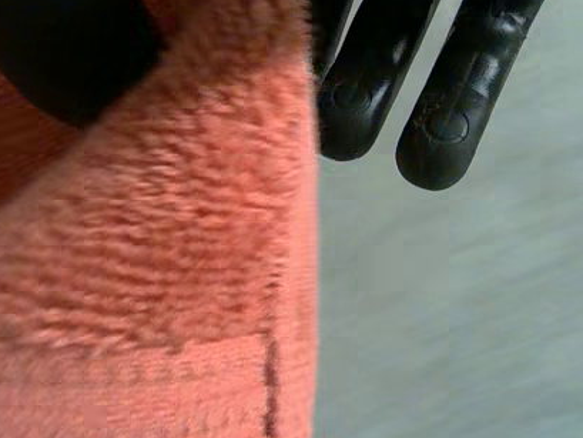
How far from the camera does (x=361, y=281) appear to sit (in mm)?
566

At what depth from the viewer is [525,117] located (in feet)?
1.810

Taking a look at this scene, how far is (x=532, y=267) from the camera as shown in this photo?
22.58 inches

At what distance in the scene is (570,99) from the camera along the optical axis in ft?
1.810

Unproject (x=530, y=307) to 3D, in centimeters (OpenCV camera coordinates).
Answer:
(23.8, 8.7, 58.0)

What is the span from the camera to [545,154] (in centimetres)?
55.8

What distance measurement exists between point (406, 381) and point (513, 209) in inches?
7.94

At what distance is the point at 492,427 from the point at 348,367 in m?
0.160

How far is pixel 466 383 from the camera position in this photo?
0.587m

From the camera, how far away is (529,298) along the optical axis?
0.578 metres

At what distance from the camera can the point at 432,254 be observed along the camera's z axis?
0.566 m

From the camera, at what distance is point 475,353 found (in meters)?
0.583

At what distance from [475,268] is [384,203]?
0.369 ft

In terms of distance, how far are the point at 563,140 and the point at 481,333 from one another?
0.678ft

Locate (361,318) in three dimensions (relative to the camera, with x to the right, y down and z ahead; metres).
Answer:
(0.069, 0.098, 0.572)

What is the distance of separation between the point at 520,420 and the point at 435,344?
11.9cm

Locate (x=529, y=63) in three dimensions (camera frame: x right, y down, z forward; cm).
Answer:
(23.0, -15.1, 54.4)

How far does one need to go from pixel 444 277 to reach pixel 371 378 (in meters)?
0.125
